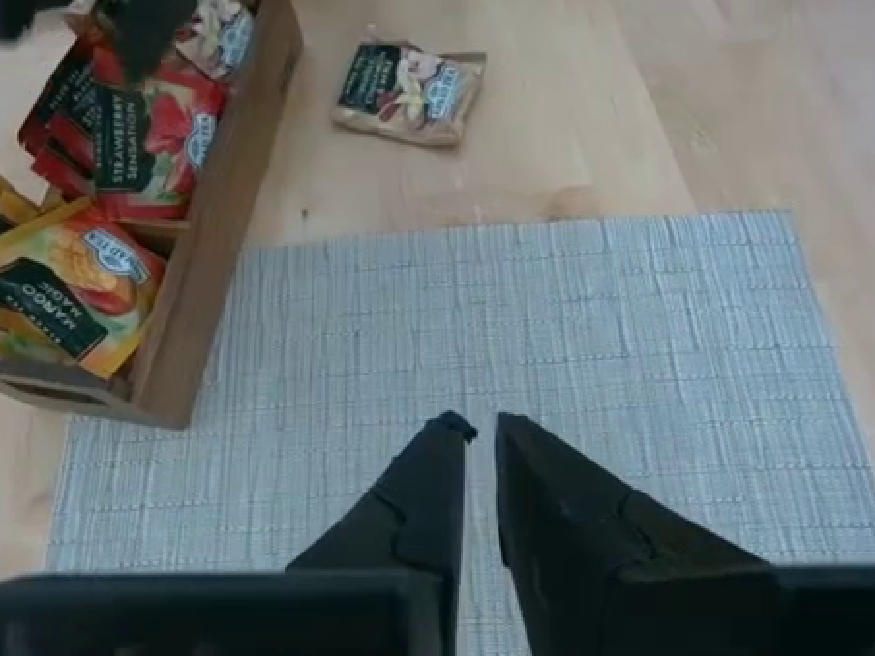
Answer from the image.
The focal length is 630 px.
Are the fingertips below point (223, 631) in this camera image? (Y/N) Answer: N
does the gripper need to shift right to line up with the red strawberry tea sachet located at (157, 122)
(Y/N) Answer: N
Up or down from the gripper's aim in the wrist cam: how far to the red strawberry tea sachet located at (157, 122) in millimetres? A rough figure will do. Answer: 43mm up
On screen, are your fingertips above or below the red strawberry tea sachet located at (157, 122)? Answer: below
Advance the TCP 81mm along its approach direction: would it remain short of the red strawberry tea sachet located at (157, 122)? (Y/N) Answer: Y
